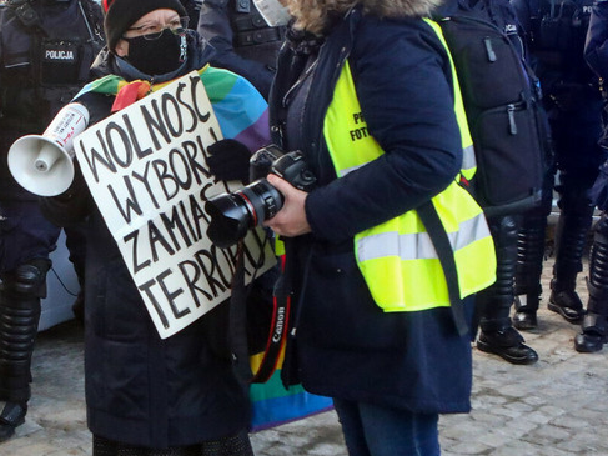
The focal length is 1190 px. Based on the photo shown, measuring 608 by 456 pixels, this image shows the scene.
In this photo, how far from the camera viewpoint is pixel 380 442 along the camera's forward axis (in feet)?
9.87

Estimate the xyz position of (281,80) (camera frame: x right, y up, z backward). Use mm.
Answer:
(-62, 401, -3246)

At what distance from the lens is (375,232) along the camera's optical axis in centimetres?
289

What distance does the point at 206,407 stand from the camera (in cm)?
331

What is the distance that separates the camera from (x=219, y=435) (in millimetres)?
3337

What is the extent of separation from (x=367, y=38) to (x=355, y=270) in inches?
22.0

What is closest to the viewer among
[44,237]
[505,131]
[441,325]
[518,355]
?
[441,325]

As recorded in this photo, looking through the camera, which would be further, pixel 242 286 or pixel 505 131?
pixel 505 131

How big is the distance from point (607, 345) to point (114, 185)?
3918mm

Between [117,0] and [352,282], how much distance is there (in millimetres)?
1077

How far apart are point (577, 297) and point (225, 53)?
2.64m

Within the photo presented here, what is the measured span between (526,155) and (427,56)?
5.12ft

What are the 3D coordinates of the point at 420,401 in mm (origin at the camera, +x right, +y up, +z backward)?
(277, -416, -2902)

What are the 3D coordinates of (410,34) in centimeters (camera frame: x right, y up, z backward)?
(25, 46, -287)

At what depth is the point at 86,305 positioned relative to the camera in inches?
135

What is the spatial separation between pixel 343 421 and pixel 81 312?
338 centimetres

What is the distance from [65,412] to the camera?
5.36 m

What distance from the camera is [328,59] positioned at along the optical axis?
9.72ft

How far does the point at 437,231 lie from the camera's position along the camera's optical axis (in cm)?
293

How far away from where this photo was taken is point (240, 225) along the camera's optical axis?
9.33 ft

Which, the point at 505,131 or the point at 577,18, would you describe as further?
the point at 577,18

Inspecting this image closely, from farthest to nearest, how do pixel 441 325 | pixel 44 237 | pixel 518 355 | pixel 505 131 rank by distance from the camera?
pixel 518 355
pixel 44 237
pixel 505 131
pixel 441 325

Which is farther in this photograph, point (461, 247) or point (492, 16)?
point (492, 16)
